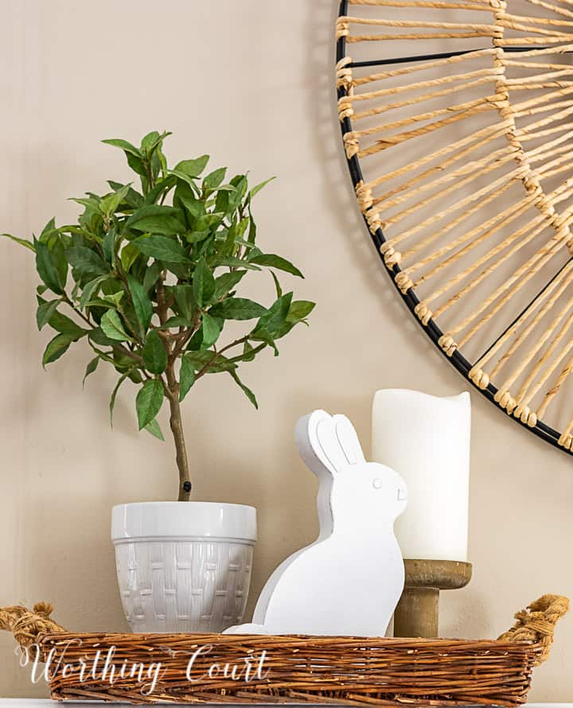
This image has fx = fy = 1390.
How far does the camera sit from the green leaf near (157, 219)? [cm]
109.2 cm or so.
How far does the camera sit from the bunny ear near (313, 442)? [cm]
107.9 cm or so.
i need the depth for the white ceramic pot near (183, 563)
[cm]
Roughly 107.9 cm.
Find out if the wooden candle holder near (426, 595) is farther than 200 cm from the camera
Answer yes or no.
no
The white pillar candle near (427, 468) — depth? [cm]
The camera is 111.8 cm from the white pillar candle near (427, 468).
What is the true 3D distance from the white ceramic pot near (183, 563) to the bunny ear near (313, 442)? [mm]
138 mm
